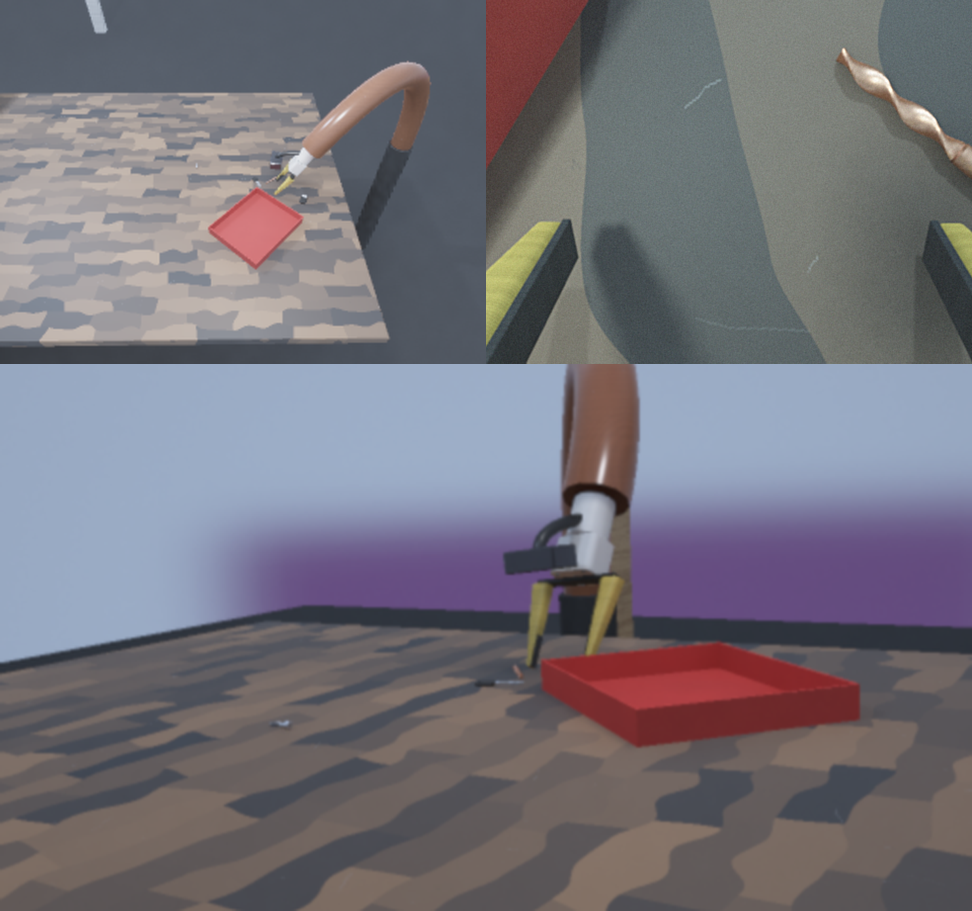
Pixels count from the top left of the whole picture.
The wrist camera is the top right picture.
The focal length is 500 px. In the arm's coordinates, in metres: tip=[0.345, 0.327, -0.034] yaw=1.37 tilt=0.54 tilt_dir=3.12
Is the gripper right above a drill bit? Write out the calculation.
Drill bit: pixel (961, 154)
Spot straight below the gripper: (754, 235)
Error right in the image ≈ 0.040 m
Error up in the image ≈ 0.016 m
Image right, in the arm's axes = (cos(yaw), sin(yaw)) = (cos(1.37), sin(1.37)) = (0.199, 0.980)
Image up, in the arm's axes = (-sin(yaw), cos(yaw)) = (-0.980, 0.199)
Move = error right × image right + error up × image up = 0.040 × (0.199, 0.980) + 0.016 × (-0.980, 0.199) = (-0.008, 0.042) m
Goal = tip + move = (0.345, 0.327) + (-0.008, 0.042) = (0.337, 0.369) m
Length of the move = √((-0.008)² + 0.042²) = 0.043 m
Lined up (within 0.02 m)? 0.043 ≥ 0.02, so no
